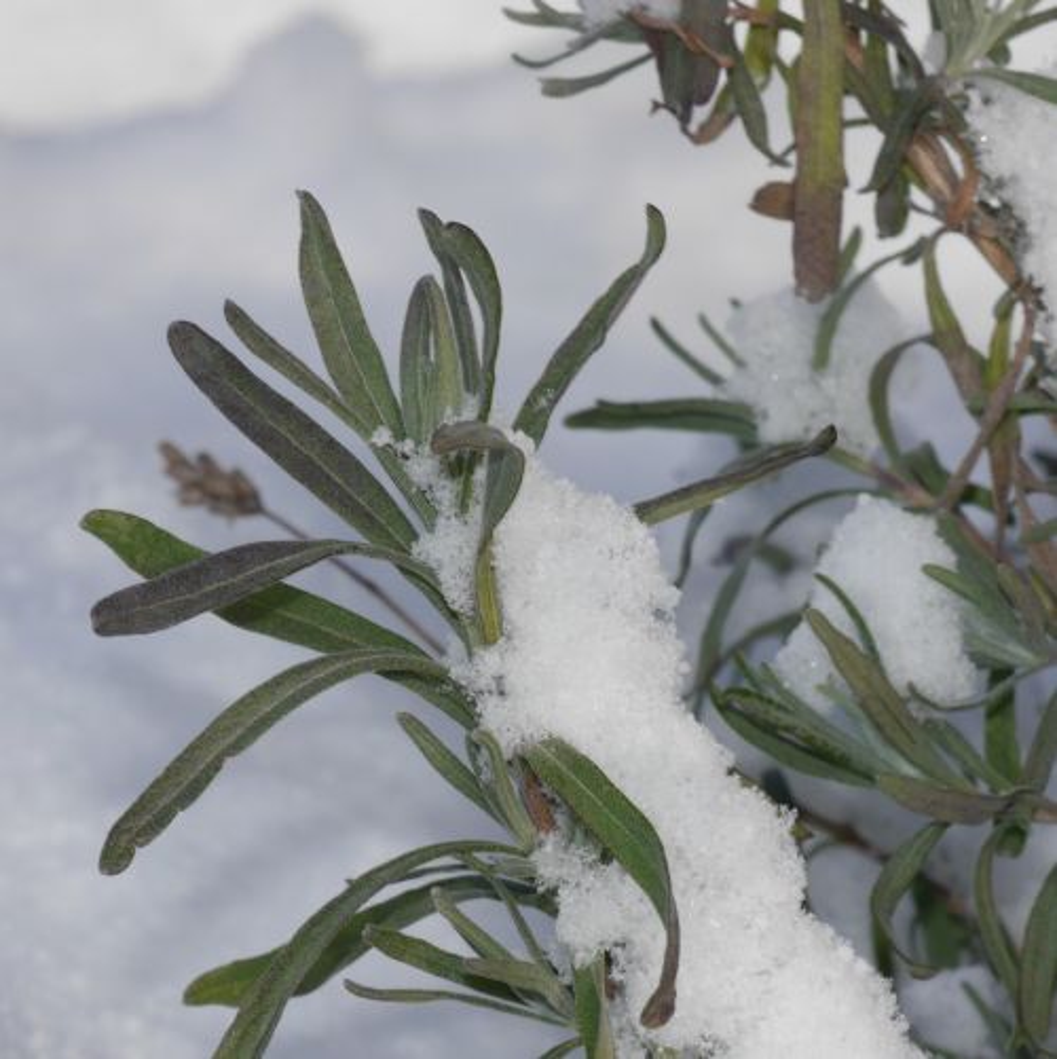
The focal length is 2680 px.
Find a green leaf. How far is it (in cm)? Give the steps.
Pixel: (273, 605)
Edges: (87, 516), (472, 711)
Size in the image = sqrt((472 - 87)^2 + (711 - 516)^2) = 432 px
Actual size: about 3.7 cm
Depth = focal length * actual size / size in the image = 2680 * 3.7 / 432 = 23.0 cm
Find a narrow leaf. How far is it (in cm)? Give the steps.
Pixel: (235, 740)
Edges: (100, 855), (396, 652)
Size in the image = sqrt((396 - 100)^2 + (855 - 652)^2) = 359 px
Actual size: about 2.9 cm
Depth = focal length * actual size / size in the image = 2680 * 2.9 / 359 = 21.6 cm
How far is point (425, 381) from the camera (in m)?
0.23
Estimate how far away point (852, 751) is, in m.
0.26
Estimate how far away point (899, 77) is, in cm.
29.4
